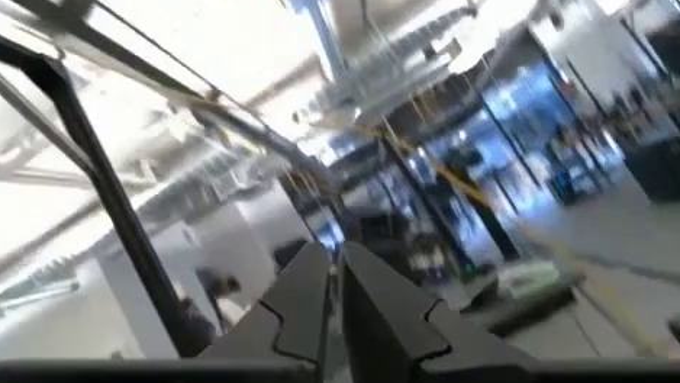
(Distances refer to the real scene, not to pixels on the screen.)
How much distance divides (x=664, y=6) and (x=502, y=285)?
14.296ft

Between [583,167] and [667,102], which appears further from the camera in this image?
[583,167]

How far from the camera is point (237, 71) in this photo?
3.68m

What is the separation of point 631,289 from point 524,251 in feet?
7.69

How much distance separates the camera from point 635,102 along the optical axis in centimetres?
465.9

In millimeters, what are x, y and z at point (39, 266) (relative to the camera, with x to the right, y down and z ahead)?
(-2963, 742, 4395)

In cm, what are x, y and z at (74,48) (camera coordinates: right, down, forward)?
(-94.8, -51.0, 158.8)

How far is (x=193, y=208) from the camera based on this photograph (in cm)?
498.5

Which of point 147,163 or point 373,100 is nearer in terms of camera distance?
point 147,163

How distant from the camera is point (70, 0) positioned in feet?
4.61

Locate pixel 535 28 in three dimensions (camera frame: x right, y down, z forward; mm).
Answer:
(2029, -1706, 5095)

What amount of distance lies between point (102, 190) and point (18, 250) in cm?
436.6

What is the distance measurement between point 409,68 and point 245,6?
2458 mm

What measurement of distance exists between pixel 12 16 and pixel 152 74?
713mm

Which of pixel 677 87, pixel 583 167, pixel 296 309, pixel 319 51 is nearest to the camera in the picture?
pixel 296 309

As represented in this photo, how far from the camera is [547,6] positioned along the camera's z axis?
501.2cm

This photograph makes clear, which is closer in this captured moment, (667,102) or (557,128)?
(667,102)

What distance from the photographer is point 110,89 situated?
128.09 inches

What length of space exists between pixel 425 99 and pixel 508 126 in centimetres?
91.2

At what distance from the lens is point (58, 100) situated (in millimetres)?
825

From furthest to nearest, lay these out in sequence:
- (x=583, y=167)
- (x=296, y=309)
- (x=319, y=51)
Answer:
(x=583, y=167), (x=319, y=51), (x=296, y=309)

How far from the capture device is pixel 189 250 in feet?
16.10

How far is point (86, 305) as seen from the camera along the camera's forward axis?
469.7 cm
